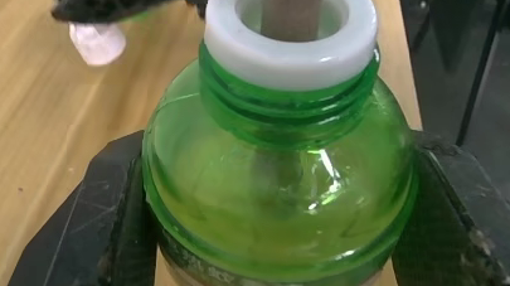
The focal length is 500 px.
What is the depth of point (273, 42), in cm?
6.0
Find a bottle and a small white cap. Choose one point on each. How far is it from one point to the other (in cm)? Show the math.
Bottle: pixel (282, 183), depth ~ 6.6 cm
Small white cap: pixel (100, 44), depth ~ 28.4 cm
Offset in the image plane ~ 9.1 cm
Depth offset = 28.4 - 6.6 = 21.8 cm
Distance = sqrt(offset in the image plane**2 + depth offset**2) = sqrt(9.1**2 + 21.8**2) = 23.6 cm
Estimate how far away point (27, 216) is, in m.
0.216
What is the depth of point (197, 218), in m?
0.068
